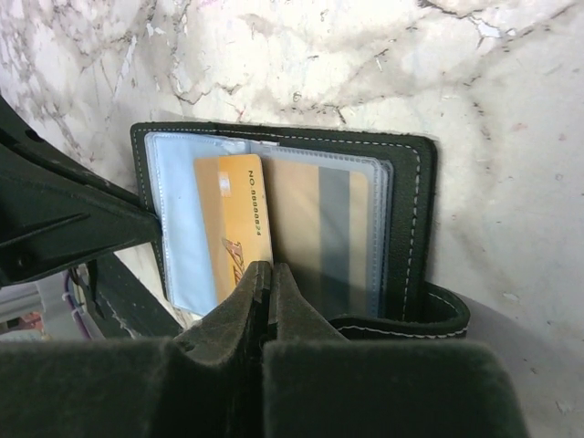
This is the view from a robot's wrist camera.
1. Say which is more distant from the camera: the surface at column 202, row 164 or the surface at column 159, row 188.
The surface at column 159, row 188.
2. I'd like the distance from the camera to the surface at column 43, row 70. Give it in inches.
14.3 inches.
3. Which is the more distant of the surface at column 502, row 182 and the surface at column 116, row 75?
The surface at column 116, row 75.
